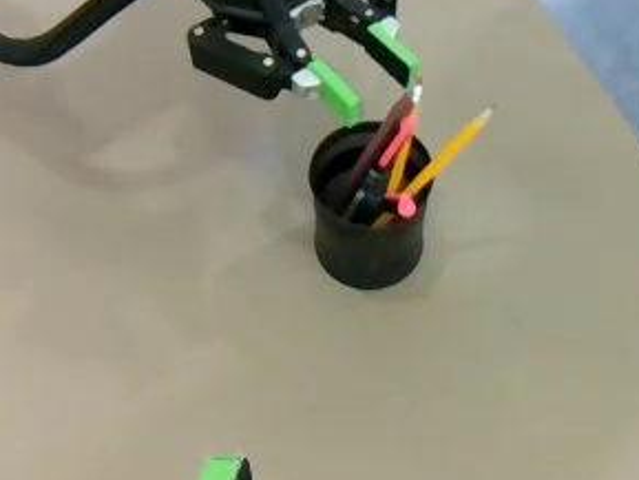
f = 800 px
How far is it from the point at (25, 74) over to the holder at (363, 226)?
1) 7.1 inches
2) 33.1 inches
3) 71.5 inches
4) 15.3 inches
4
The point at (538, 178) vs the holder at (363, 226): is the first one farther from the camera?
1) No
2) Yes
2
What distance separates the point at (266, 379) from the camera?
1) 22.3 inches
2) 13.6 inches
1
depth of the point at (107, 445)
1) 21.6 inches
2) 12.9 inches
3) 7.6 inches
1
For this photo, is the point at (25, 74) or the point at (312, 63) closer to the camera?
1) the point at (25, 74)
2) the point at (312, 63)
2
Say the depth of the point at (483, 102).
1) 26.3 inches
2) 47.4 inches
1
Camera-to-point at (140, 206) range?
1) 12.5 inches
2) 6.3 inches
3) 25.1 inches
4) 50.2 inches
3
